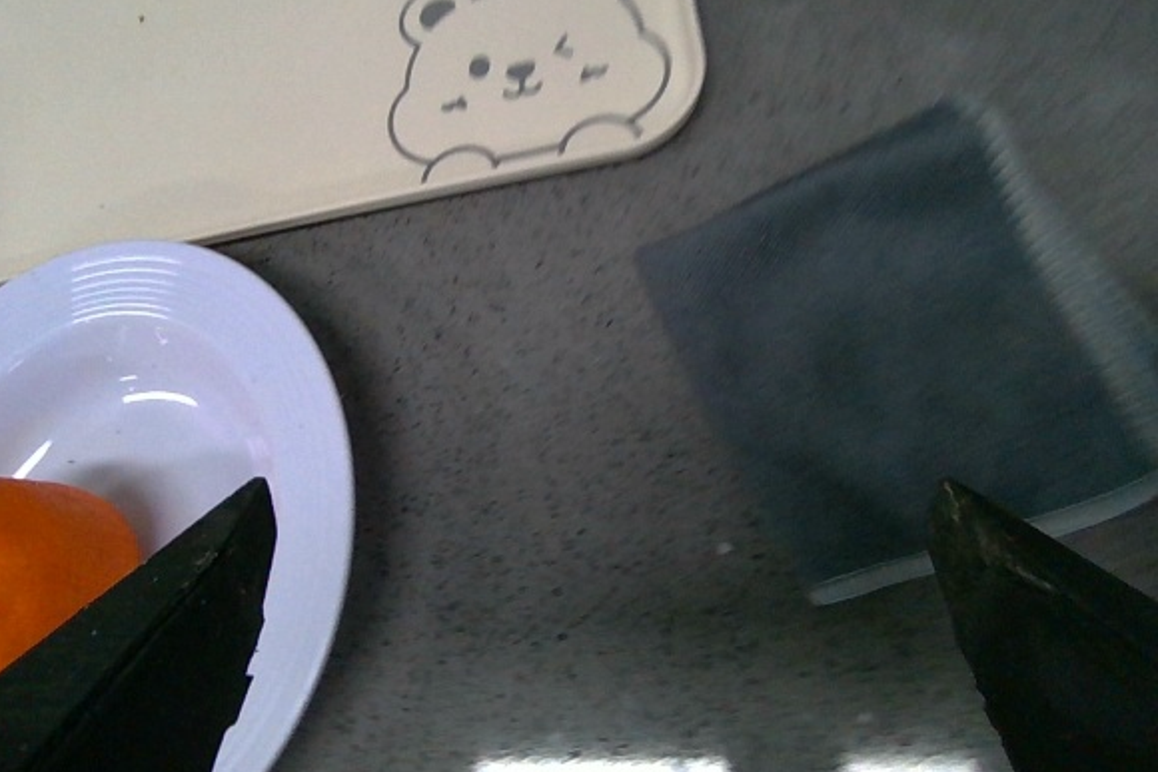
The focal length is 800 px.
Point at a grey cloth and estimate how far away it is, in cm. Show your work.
Location: (893, 326)
Edges: (733, 452), (1106, 271)
Span in the image = √((1106 - 733)² + (452 - 271)²) = 415 px
Physical span ≈ 12.0 cm
Depth = focal length × physical span / span in the image = 800 × 12.0 / 415 = 23.1 cm
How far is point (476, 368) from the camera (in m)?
0.28
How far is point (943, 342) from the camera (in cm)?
23.4
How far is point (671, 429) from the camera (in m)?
0.26
